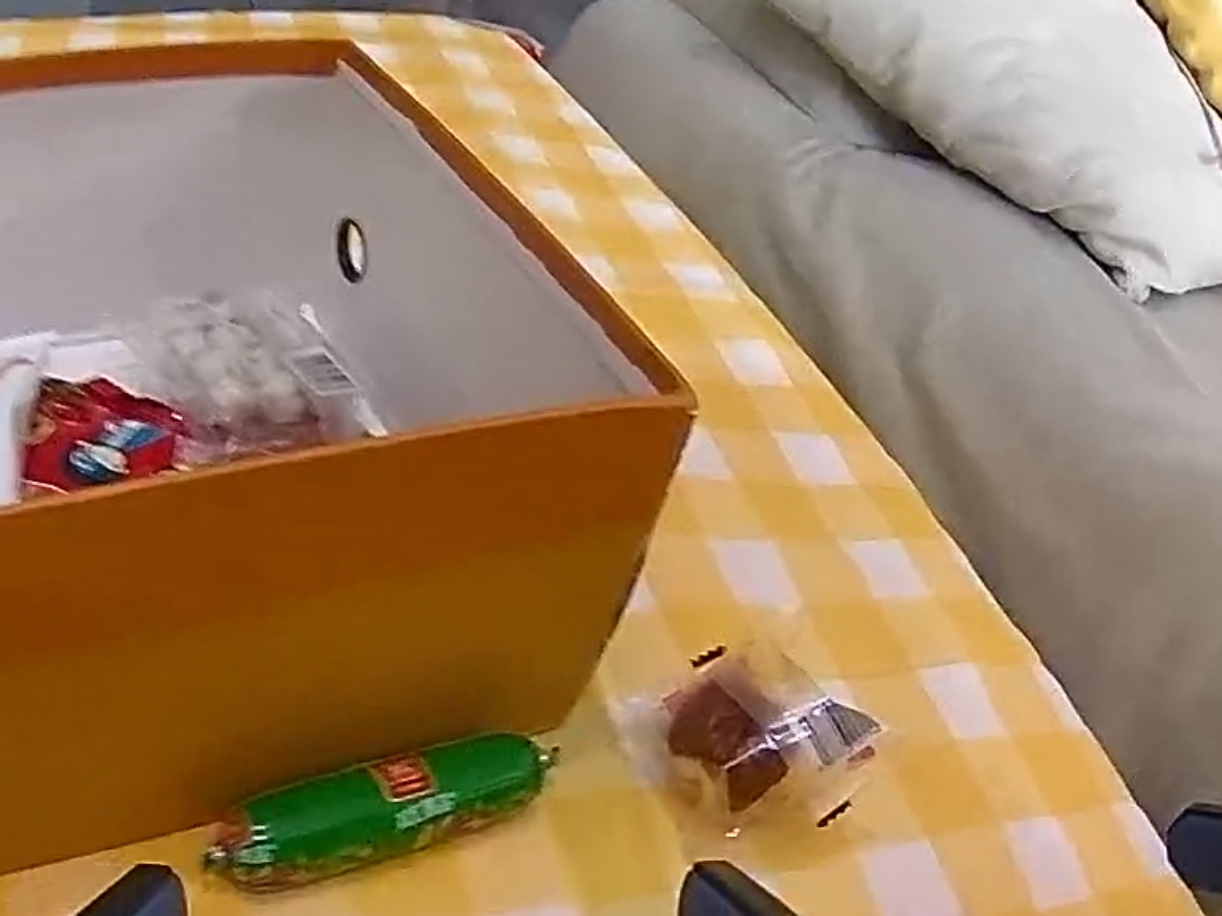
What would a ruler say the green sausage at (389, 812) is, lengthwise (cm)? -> close to 9.2 centimetres
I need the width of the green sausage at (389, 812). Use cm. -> Around 2.4 centimetres across.
